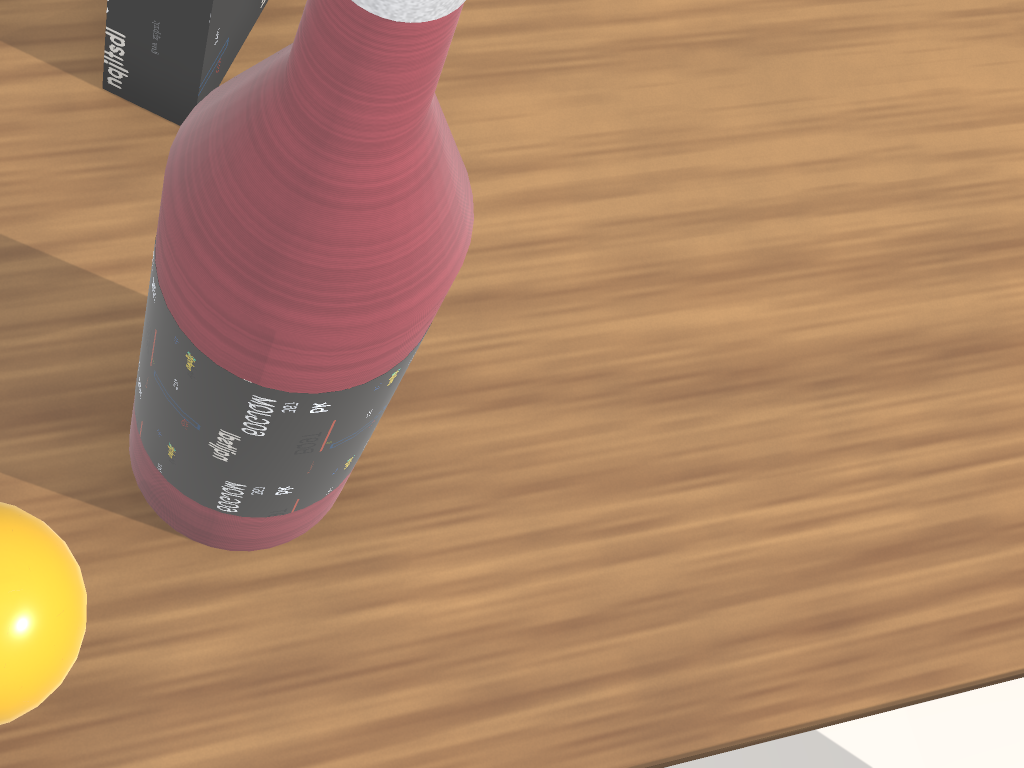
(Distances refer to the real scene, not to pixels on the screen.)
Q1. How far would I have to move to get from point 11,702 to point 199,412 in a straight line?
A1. 10.6 centimetres

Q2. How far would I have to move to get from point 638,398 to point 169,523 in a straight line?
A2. 18.0 centimetres

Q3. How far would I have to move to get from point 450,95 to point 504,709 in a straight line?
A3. 24.1 centimetres

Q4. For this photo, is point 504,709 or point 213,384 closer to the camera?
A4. point 213,384

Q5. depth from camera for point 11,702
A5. 46.9 centimetres

